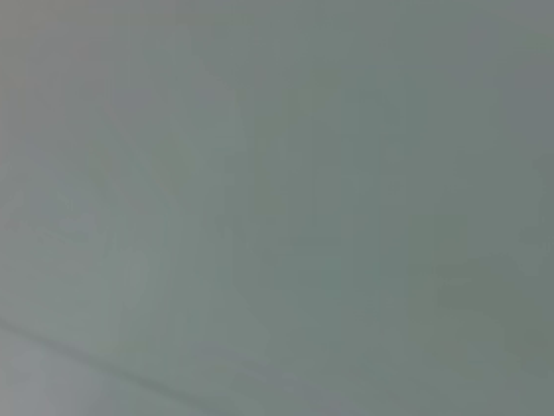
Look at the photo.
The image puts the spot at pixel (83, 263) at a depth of 22.1 in.
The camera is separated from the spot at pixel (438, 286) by 17.4 in.
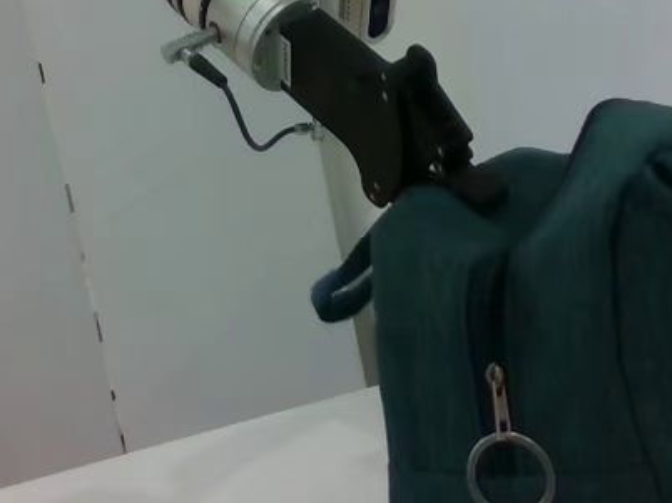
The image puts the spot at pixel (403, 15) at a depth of 42.0 in.
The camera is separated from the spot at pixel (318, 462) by 28.7 in.
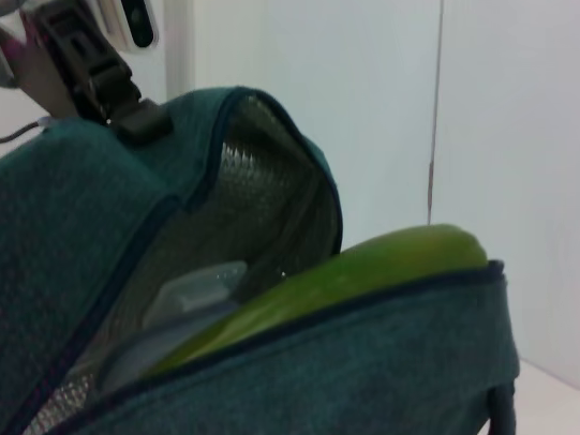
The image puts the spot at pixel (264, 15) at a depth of 31.8 in.
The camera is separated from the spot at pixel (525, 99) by 18.5 in.
